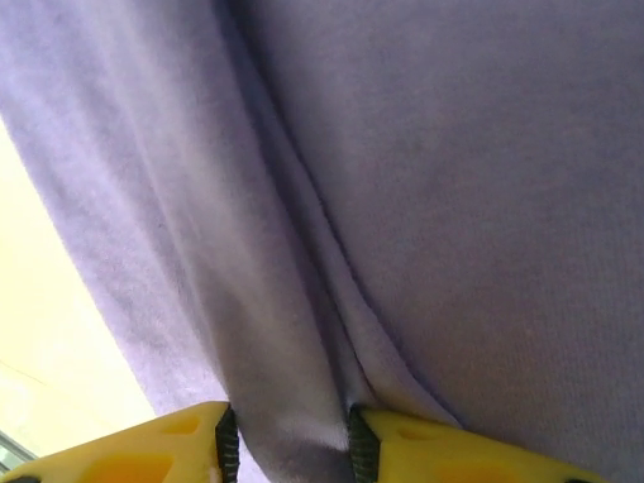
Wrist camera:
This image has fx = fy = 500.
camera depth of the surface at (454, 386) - 3 inches
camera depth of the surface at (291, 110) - 3 inches
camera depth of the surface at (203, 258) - 3 inches
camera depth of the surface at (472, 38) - 2 inches
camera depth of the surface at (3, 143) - 4 inches
